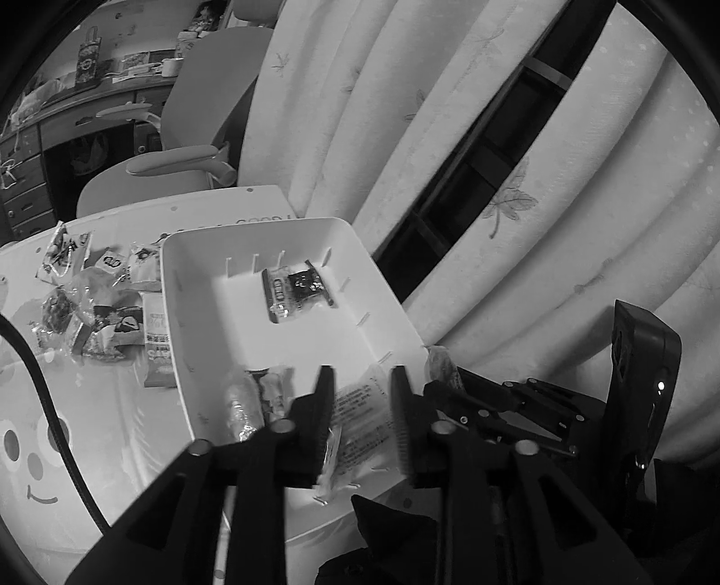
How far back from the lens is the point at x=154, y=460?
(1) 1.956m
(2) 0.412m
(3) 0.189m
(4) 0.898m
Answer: 3
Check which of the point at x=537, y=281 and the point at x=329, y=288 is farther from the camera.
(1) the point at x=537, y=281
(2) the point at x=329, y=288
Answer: 2
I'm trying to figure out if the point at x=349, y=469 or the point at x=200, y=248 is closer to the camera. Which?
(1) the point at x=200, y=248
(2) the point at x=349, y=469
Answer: 2
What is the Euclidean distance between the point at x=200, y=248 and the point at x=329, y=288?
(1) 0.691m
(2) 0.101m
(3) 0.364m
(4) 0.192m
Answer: 4
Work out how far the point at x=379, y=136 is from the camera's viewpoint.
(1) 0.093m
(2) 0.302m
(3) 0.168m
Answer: 2
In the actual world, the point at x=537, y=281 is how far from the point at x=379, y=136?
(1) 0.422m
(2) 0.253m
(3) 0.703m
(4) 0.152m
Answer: 2
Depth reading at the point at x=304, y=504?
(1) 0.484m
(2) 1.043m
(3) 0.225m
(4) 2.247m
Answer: 3
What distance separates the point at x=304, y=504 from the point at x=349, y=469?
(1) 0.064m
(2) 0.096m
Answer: 1
